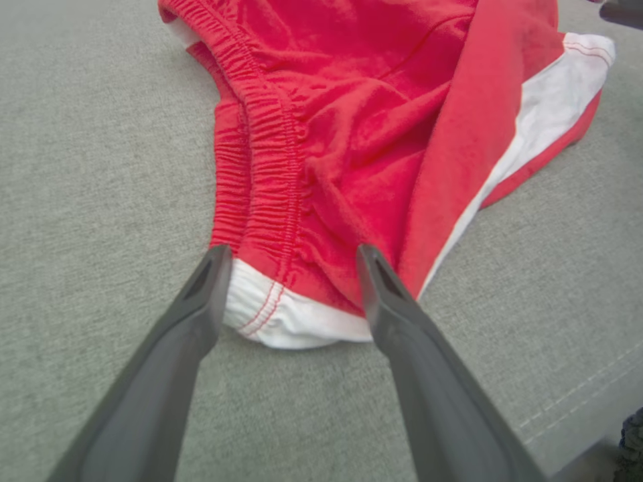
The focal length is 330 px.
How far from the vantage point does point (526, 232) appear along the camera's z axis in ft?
0.519

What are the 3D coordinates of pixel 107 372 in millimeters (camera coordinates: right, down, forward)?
(-73, 45, 107)

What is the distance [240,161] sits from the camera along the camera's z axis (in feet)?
0.494

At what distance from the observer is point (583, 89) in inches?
7.43

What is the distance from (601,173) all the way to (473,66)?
0.320 feet

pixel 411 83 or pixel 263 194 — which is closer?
pixel 263 194

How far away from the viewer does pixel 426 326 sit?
77 millimetres

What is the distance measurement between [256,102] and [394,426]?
0.147m

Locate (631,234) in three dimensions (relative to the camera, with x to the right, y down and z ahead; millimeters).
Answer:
(153, -3, 165)

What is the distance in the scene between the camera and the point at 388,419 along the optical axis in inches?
4.62

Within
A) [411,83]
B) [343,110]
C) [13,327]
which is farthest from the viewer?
[411,83]

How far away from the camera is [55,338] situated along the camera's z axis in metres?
0.110

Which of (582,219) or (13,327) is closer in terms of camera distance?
(13,327)

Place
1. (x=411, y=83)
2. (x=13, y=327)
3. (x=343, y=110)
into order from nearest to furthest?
(x=13, y=327) < (x=343, y=110) < (x=411, y=83)

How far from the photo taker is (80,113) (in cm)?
16.2

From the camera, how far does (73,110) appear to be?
163 millimetres

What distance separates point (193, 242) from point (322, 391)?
3.00 inches

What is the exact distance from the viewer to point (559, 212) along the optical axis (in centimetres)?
16.6

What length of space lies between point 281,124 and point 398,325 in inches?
4.26

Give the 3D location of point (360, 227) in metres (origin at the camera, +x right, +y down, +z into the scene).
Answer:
(0.015, -0.005, 0.132)

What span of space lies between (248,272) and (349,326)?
0.043 meters

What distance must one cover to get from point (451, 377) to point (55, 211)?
15.7 cm

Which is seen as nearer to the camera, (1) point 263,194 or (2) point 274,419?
(2) point 274,419
